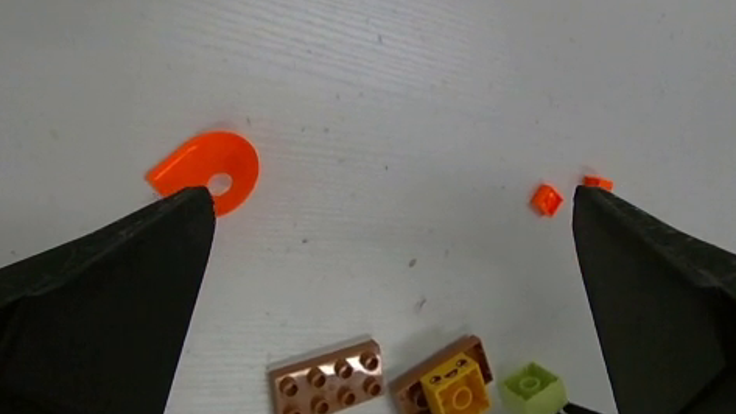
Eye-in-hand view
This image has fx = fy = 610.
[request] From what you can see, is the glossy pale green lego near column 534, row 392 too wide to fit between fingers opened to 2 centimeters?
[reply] yes
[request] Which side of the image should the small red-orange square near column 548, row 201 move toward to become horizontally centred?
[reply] left
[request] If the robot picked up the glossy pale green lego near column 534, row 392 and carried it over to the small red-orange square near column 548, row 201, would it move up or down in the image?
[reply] up
